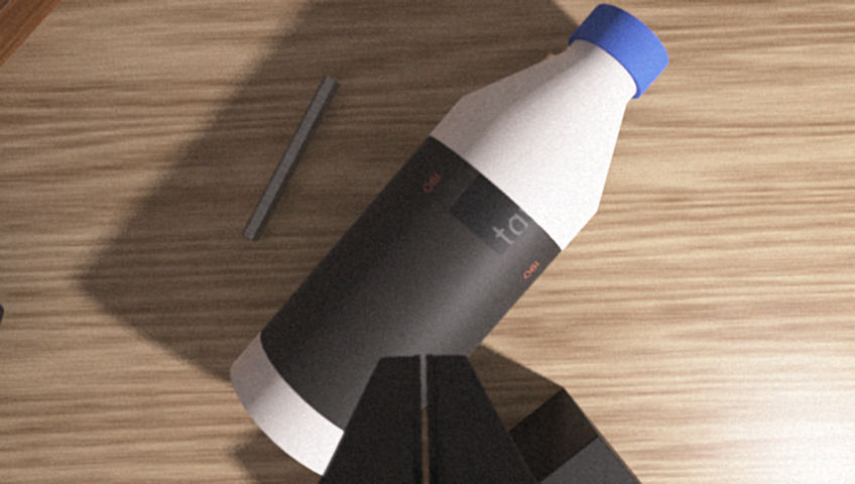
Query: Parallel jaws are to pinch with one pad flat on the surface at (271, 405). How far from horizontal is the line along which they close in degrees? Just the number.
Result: 69
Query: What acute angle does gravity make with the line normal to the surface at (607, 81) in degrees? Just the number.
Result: 27
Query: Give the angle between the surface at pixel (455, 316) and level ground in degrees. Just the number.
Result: 28
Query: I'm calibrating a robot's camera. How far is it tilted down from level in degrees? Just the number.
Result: 87
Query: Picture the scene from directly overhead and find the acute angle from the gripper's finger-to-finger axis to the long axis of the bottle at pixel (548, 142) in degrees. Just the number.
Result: 48
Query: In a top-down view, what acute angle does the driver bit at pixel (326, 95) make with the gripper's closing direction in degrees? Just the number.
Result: 60
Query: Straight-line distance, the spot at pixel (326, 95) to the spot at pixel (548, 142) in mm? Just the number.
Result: 90
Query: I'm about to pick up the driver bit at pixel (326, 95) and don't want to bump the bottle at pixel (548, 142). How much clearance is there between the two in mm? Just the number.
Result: 30
